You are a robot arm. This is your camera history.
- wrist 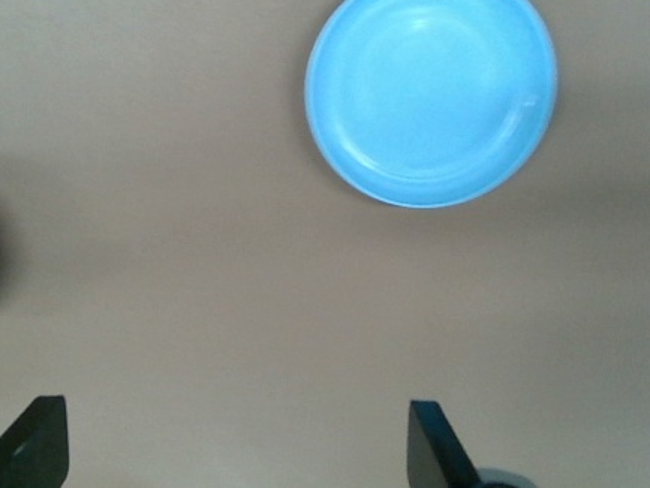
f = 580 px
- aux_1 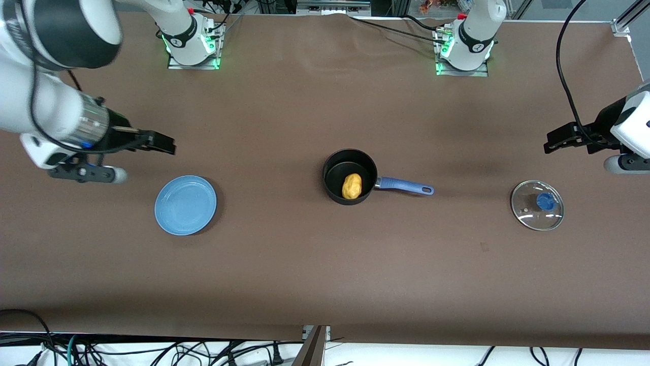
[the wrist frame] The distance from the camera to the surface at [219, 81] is 19.6 in.
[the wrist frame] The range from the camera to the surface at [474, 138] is 19.8 in.
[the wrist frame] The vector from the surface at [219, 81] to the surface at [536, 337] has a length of 15.2 in.
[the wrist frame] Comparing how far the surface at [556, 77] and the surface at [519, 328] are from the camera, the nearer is the surface at [556, 77].
